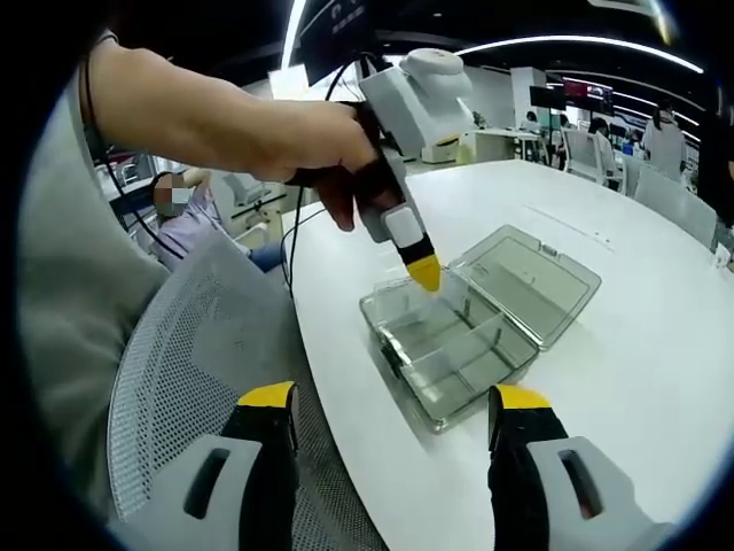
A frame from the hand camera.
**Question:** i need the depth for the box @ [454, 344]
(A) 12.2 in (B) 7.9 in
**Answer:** B

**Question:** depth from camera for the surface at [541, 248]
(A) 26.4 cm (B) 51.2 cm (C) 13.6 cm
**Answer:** A

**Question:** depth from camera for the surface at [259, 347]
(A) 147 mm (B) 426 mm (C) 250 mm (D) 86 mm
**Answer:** C

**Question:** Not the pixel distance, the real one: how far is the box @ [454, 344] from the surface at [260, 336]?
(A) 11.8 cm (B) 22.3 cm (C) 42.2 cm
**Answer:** B

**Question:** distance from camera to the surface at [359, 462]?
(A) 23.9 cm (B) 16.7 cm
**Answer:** B

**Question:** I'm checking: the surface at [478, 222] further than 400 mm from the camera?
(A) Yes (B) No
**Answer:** A

